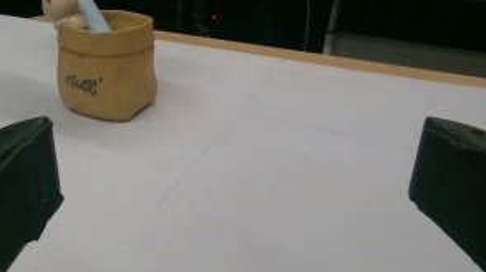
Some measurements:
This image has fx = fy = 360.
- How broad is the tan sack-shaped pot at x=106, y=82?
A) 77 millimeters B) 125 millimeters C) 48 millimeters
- A)
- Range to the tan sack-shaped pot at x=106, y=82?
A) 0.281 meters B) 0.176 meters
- A)
